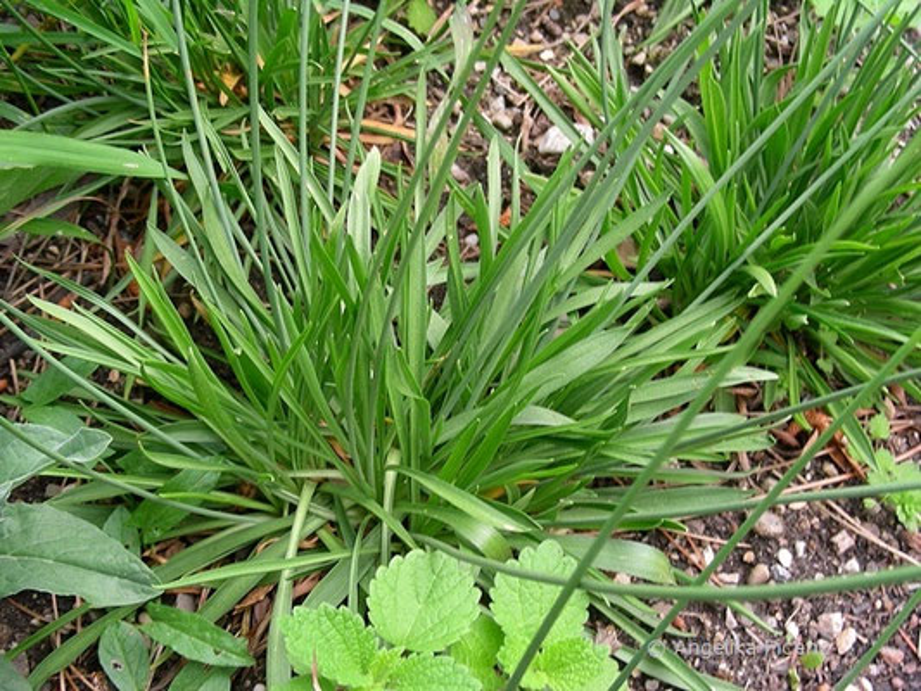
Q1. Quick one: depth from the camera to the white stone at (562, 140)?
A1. 28.3 inches

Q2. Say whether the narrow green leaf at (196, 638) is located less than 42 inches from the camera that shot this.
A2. yes

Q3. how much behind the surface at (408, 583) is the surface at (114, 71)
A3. 5.7 inches

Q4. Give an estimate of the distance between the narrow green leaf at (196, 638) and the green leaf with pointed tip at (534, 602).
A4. 5.2 inches

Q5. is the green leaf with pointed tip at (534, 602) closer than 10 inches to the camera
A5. no

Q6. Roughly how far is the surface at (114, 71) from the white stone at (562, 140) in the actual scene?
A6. 8.6 inches

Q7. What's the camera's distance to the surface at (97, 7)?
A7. 24.6 inches

